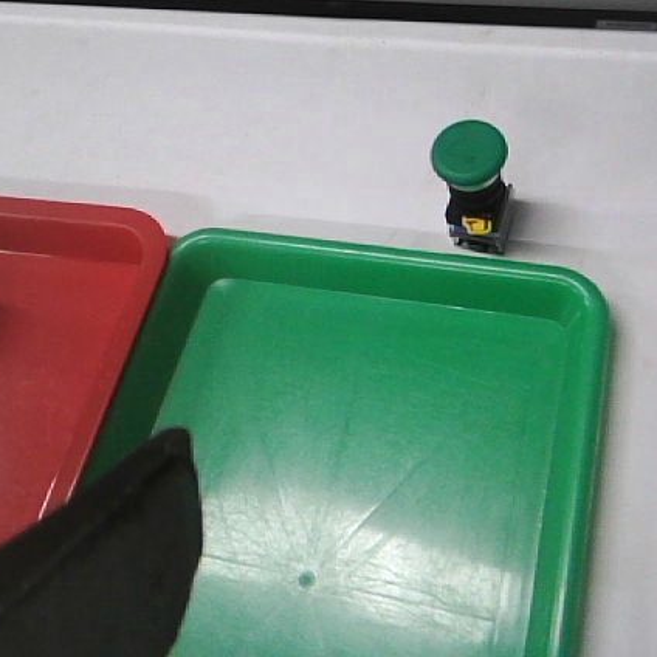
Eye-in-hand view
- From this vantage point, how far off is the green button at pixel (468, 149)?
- 0.373 metres.
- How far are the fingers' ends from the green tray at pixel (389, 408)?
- 0.285 metres.
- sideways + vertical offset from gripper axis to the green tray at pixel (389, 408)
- Left 0.032 metres, then down 0.137 metres.
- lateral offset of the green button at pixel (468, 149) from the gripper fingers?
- Right 0.008 metres.
